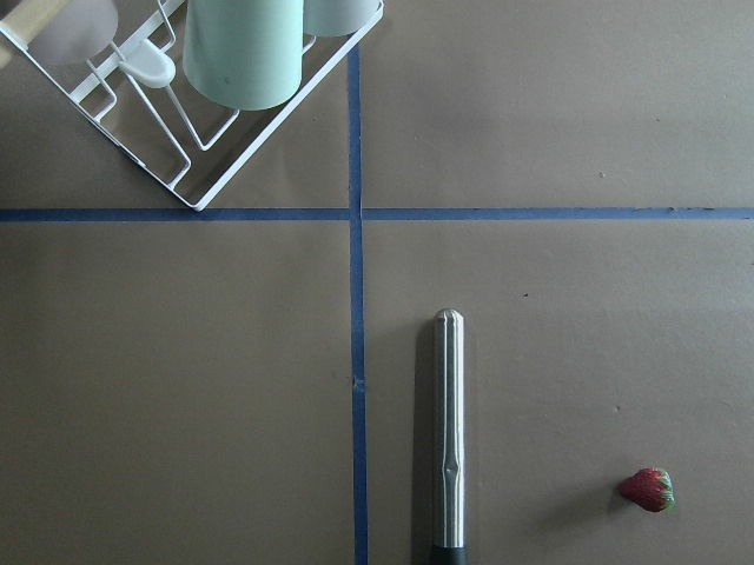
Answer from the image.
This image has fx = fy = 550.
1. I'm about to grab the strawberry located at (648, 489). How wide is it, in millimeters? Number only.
36
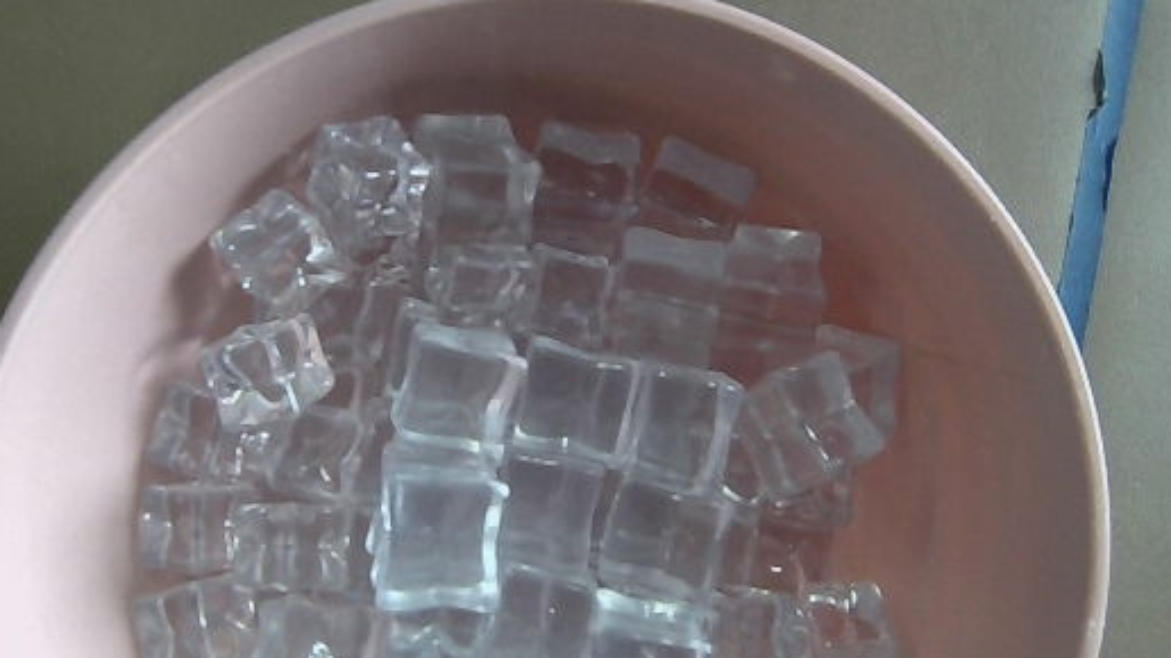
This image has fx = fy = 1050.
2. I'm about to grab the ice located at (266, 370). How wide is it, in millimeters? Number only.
24
